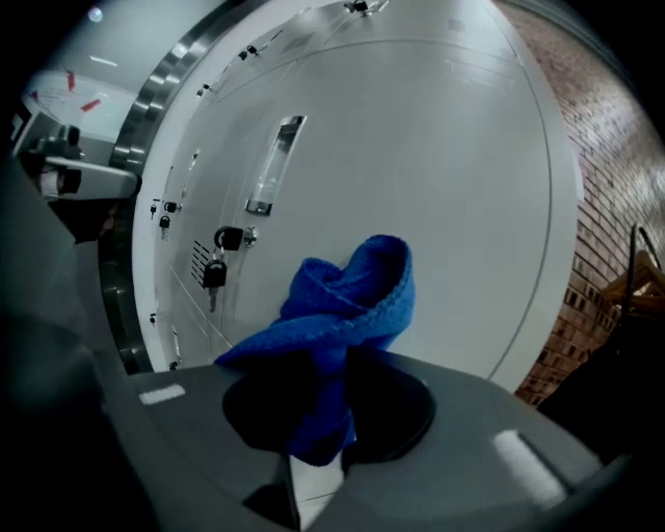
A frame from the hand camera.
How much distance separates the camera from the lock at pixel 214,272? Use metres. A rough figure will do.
It's roughly 0.13 metres from the lens.

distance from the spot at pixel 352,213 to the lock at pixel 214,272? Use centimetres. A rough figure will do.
They're about 13 centimetres apart.

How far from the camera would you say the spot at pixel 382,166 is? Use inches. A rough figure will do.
The depth is 4 inches.

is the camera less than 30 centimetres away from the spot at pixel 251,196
Yes

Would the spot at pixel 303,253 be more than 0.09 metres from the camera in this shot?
Yes

